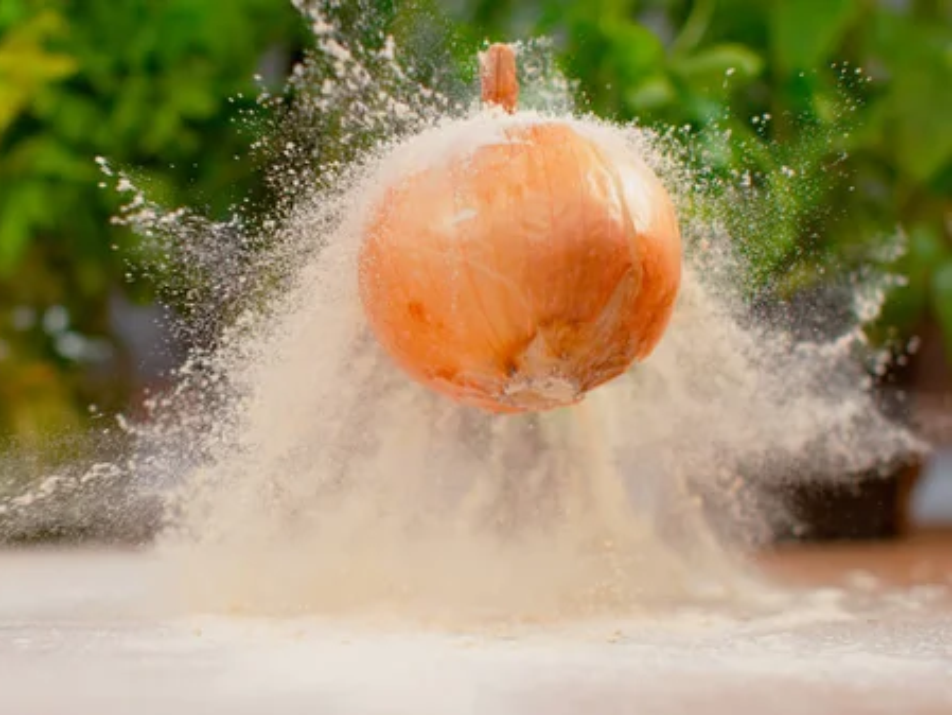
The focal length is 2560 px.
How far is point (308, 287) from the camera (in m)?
0.70
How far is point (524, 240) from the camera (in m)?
0.64
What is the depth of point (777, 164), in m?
0.79
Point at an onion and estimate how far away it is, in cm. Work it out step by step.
Location: (520, 262)
Opposite edges: (376, 334), (664, 189)
Apparent size = sqrt((664 - 376)^2 + (334 - 189)^2) = 322 px
Actual size: about 8.2 cm
Depth = focal length * actual size / apparent size = 2560 * 8.2 / 322 = 65.2 cm
